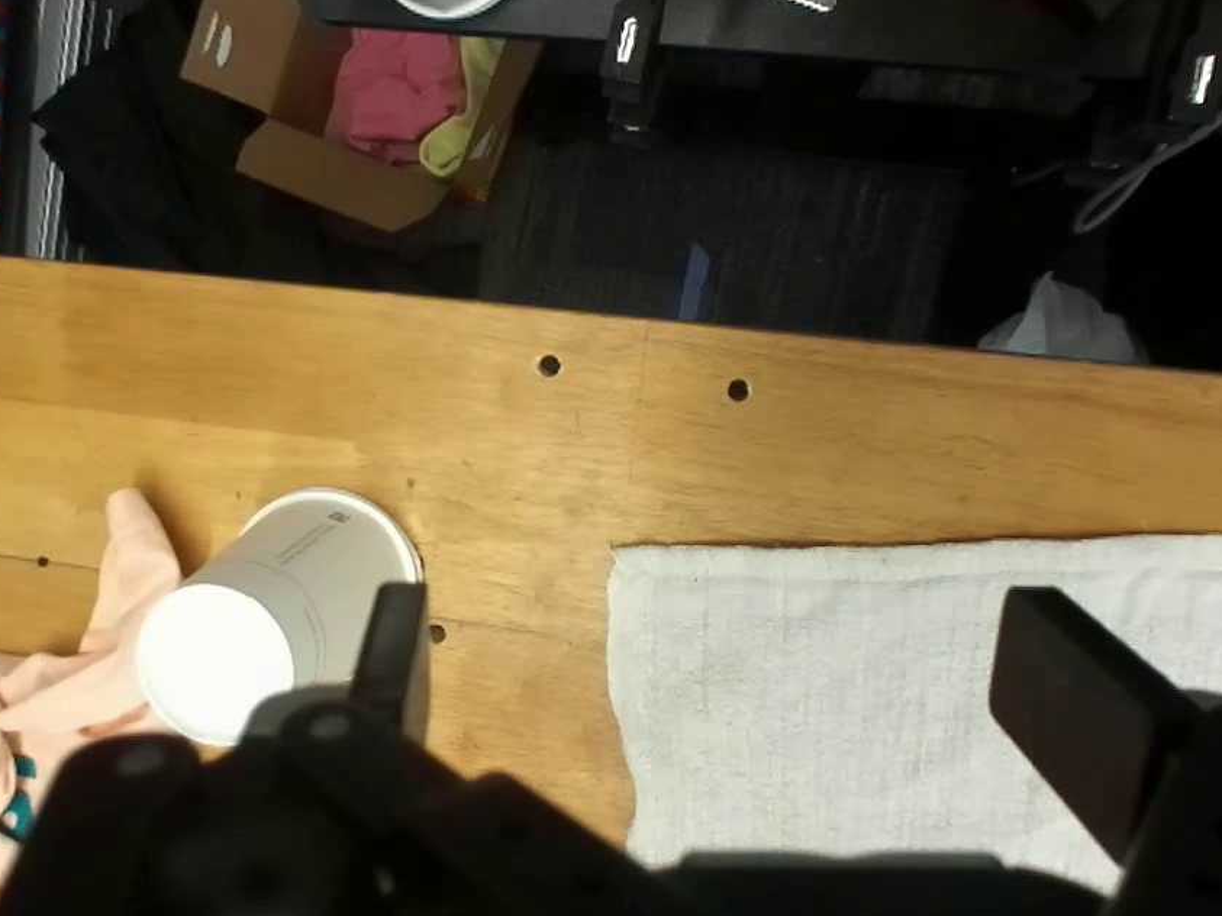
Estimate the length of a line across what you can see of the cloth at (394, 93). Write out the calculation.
Real span: about 14.8 cm
Edge pixels: (335, 82), (461, 107)
Span in the image = sqrt((461 - 335)^2 + (107 - 82)^2) = 128 px
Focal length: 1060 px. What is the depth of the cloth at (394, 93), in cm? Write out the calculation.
Depth = focal length * real span / span in the image = 1060 * 14.8 / 128 = 122.6 cm
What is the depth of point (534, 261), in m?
1.303
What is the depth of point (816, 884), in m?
0.094
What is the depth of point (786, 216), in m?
1.246
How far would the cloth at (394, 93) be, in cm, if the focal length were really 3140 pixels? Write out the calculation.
Depth = focal length * real span / span in the image = 3140 * 14.8 / 128 = 363.1 cm
